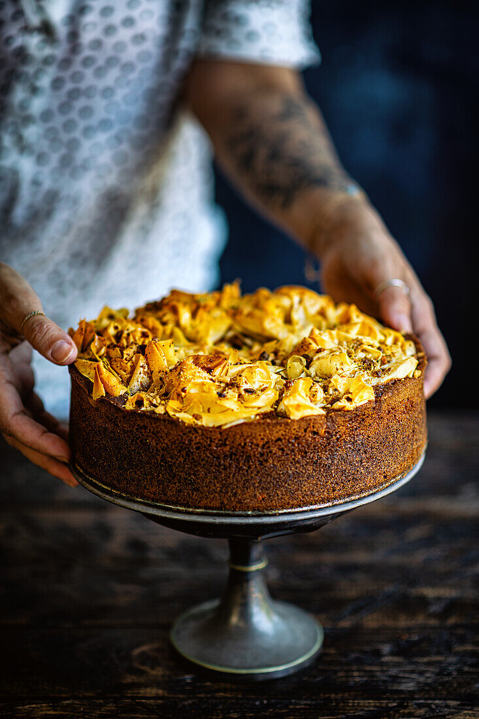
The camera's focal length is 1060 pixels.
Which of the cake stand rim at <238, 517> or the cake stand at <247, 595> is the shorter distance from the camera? the cake stand rim
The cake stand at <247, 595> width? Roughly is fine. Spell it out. two hundred twenty-three millimetres
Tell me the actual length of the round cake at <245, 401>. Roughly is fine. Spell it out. two hundred twenty-six millimetres
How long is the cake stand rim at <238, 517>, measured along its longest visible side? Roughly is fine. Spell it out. two hundred ten millimetres
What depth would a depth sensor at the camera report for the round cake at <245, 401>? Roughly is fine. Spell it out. six hundred sixty-one millimetres
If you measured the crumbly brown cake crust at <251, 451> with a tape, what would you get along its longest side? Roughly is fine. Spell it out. two hundred twenty millimetres
